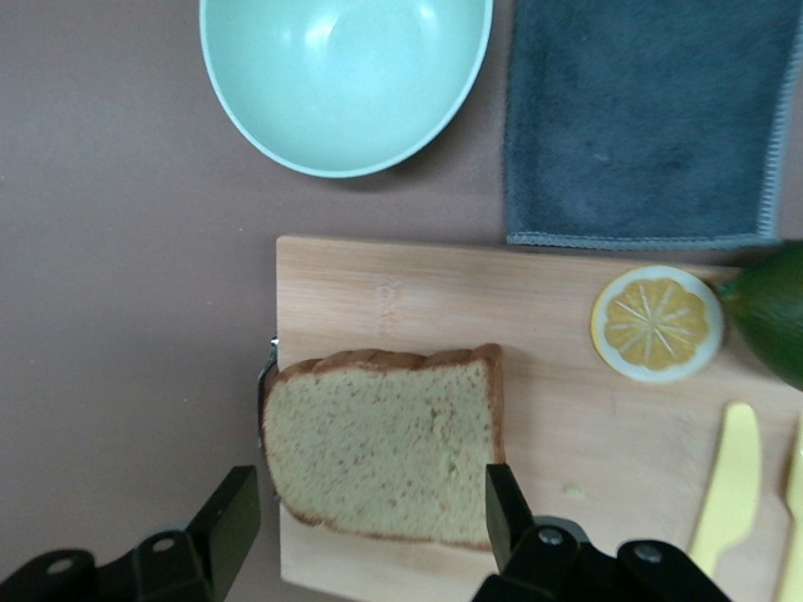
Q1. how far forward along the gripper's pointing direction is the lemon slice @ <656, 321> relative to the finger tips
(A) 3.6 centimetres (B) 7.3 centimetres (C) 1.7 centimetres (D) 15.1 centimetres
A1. B

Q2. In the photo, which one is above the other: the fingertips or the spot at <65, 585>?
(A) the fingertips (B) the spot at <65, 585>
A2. A

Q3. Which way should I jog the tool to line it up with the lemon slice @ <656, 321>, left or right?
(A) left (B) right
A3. B

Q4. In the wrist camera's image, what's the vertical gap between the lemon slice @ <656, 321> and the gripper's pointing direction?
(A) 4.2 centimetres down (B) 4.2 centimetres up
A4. B

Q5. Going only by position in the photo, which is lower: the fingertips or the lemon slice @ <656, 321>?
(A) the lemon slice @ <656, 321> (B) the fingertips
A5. B

